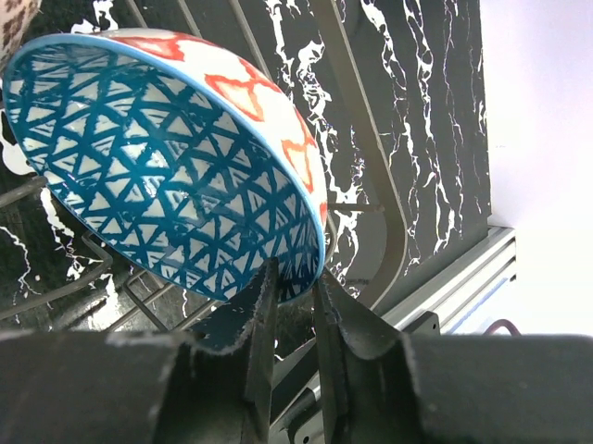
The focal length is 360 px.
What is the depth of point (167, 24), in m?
0.20
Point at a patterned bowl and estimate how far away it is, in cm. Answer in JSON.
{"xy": [176, 152], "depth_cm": 16.3}
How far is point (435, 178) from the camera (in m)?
0.37
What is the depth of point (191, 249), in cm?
17.5
